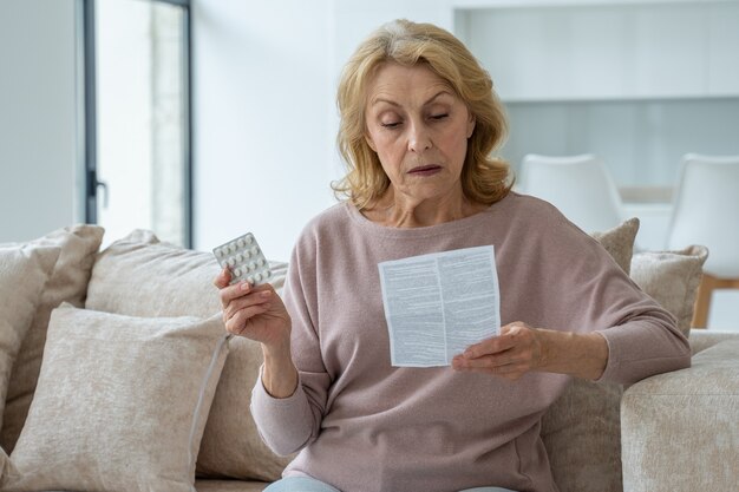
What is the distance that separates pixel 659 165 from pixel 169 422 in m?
5.26

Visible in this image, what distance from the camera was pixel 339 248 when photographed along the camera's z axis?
1961mm

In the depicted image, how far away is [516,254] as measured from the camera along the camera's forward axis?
188 centimetres

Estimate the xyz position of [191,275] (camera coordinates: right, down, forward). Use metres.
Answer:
(-0.34, 0.06, 2.40)

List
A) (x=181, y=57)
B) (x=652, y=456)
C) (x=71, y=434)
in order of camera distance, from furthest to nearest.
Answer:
(x=181, y=57), (x=71, y=434), (x=652, y=456)

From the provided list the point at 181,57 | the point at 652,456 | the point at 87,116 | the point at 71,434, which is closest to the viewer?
the point at 652,456

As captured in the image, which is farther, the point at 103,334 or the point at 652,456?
the point at 103,334

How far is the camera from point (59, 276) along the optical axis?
2451 millimetres

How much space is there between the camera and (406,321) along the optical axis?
182cm

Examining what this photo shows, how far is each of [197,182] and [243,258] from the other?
5.57 meters

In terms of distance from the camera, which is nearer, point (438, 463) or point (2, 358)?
point (438, 463)

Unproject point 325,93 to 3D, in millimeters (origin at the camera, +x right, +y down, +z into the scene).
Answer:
(-248, -853, 7023)

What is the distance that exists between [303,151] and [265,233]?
1.68 feet

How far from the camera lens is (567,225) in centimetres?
190

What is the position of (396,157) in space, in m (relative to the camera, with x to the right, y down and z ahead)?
(0.04, -0.13, 1.89)

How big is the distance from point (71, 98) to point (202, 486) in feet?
10.8

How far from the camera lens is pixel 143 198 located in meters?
6.42

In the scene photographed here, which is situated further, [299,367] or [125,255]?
[125,255]

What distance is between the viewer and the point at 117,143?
19.9 ft

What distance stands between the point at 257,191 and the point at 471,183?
206 inches

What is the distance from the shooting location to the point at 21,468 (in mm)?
2143

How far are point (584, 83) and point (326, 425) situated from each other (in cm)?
507

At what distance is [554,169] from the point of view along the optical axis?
5348 millimetres
